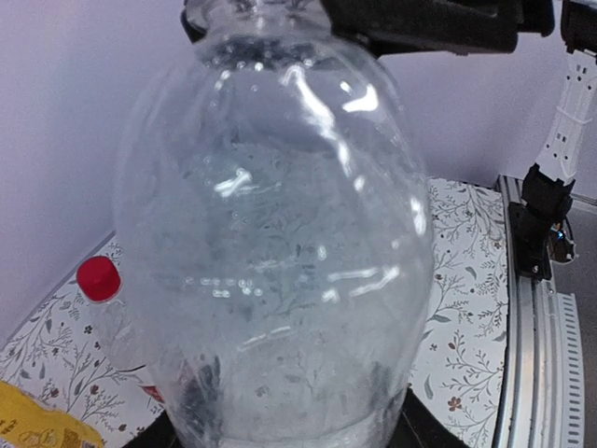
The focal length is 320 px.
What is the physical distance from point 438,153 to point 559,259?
0.367 meters

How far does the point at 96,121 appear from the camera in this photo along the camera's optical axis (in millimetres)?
512

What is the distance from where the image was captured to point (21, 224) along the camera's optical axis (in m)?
0.410

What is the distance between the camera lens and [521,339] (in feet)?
1.104

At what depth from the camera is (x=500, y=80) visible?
0.522 metres

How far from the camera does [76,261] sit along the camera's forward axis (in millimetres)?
529

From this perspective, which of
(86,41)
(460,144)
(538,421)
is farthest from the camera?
(460,144)

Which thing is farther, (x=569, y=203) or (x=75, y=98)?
(x=75, y=98)

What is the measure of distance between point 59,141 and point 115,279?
0.424m

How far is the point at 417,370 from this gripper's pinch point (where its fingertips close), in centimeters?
31.1

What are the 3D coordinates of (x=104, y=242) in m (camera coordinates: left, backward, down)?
(0.392, -0.575, 0.046)

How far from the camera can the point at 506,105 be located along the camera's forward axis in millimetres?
546

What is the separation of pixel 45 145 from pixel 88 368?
1.229ft

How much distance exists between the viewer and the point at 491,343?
343 mm

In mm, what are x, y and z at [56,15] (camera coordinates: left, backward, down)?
(411, -360, -352)

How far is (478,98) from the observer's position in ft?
1.857

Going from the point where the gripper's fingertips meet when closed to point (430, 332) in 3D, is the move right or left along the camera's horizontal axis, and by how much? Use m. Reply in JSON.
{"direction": "right", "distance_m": 0.176}

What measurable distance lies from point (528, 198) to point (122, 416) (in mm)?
659

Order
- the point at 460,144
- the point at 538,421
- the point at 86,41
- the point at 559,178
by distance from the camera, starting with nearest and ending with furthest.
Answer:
the point at 538,421, the point at 559,178, the point at 86,41, the point at 460,144

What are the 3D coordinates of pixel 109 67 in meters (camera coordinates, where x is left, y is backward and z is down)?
(0.362, -0.500, -0.297)

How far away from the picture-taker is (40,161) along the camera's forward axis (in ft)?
1.391

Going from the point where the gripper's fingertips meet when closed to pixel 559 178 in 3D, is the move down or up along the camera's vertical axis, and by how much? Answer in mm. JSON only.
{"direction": "up", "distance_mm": 112}

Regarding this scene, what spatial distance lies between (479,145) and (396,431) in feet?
2.371

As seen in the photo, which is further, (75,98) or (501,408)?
(75,98)

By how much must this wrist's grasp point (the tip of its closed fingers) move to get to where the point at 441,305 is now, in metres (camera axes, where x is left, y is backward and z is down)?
(-0.204, -0.309, 0.068)

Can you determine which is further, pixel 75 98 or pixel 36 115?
pixel 75 98

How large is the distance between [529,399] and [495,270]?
0.712ft
